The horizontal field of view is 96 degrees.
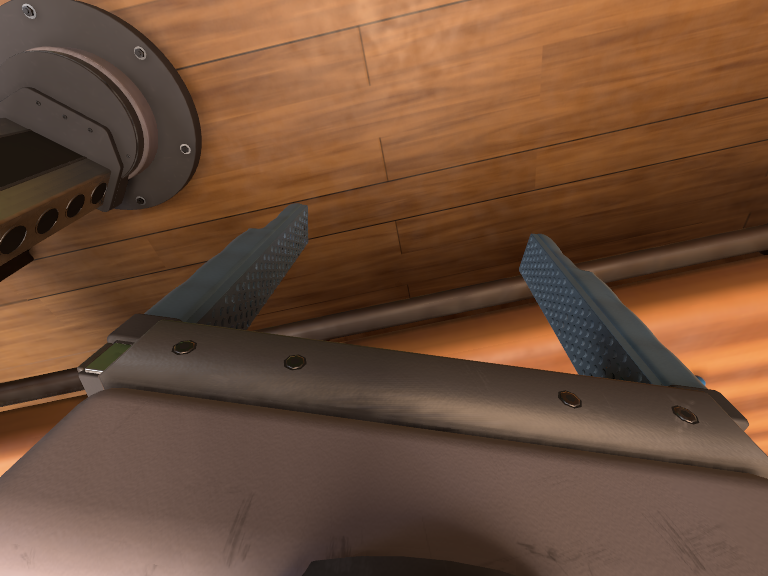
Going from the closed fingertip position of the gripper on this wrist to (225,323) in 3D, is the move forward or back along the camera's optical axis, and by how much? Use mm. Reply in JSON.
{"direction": "back", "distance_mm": 90}

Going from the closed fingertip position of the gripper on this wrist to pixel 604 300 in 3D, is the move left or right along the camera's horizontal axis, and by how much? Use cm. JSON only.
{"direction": "right", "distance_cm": 6.7}

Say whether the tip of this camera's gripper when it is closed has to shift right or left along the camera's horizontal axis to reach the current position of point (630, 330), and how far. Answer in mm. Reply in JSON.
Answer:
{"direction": "right", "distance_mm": 65}

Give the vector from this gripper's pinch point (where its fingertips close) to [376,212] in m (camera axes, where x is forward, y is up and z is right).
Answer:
(0.911, 0.215, -0.043)

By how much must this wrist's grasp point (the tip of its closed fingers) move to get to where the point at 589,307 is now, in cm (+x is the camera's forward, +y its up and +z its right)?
(-7.4, -3.7, 5.9)

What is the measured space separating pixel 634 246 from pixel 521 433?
1.518 meters

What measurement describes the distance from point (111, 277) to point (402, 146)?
1.057 m

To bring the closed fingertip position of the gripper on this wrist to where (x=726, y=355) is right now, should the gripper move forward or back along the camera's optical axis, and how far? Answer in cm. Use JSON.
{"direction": "forward", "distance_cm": 8.1}

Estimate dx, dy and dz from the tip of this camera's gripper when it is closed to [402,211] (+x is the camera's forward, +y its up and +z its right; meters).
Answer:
(0.917, 0.219, 0.041)

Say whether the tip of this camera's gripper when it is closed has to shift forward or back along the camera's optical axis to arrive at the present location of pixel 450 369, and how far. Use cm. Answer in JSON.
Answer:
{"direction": "back", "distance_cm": 12.9}

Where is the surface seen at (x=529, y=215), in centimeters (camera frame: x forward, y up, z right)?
(116.8, 24.5, 49.3)

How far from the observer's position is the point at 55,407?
0.307 meters

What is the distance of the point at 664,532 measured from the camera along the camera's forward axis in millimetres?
50

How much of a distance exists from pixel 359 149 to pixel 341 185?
0.392 ft

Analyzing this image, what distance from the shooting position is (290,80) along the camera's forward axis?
89.7 cm

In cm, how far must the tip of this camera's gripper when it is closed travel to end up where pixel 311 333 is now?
15.5

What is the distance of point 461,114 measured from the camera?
3.204 feet

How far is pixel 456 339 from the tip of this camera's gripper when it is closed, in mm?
111

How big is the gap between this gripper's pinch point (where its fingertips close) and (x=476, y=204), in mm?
998

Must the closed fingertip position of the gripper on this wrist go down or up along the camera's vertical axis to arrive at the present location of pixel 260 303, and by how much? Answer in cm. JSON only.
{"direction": "down", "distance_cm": 3.6}
